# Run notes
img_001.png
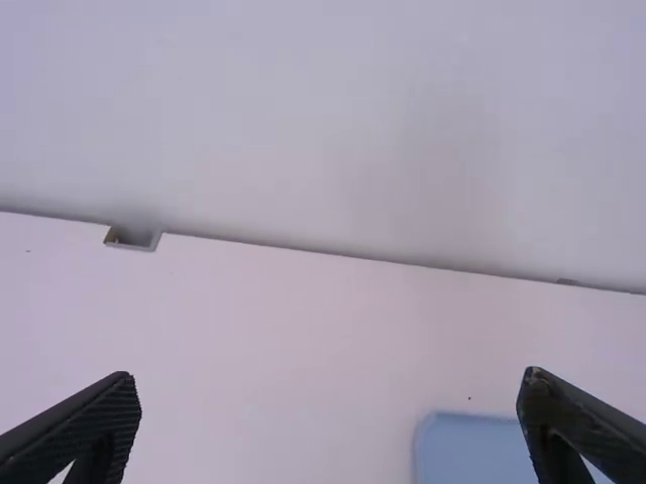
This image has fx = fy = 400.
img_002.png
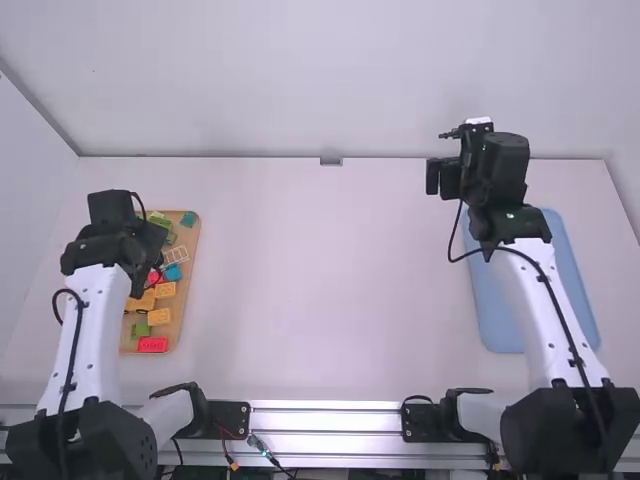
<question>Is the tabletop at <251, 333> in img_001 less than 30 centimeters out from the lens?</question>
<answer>No</answer>
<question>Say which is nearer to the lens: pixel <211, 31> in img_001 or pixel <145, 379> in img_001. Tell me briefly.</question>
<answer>Pixel <211, 31> in img_001, I think.</answer>
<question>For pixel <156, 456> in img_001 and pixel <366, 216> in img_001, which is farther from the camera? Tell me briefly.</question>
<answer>Looks like pixel <366, 216> in img_001.</answer>
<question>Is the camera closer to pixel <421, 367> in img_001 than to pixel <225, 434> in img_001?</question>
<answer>No</answer>
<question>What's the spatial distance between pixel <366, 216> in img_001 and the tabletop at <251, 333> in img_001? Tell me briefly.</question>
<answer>Best guess: 19.1 centimeters.</answer>
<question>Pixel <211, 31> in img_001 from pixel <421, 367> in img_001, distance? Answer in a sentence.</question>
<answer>I'd say 38.5 centimeters.</answer>
